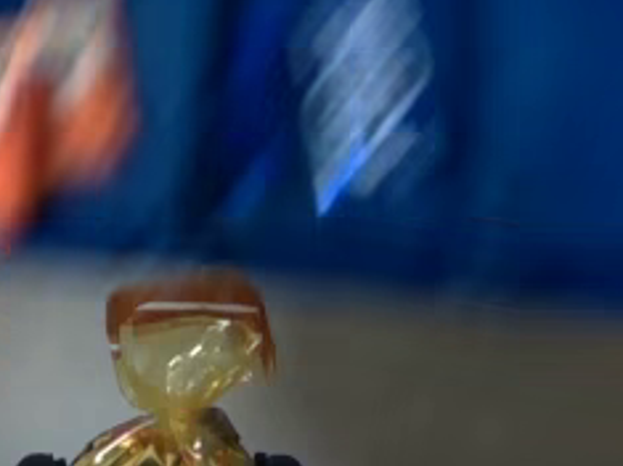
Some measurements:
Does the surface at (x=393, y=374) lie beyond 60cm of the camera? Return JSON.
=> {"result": false}
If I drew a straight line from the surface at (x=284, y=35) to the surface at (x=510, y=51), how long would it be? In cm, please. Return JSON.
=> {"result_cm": 8.1}
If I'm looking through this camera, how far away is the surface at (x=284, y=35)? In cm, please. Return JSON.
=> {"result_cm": 31.9}
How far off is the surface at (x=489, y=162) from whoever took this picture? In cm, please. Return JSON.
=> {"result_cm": 31.6}
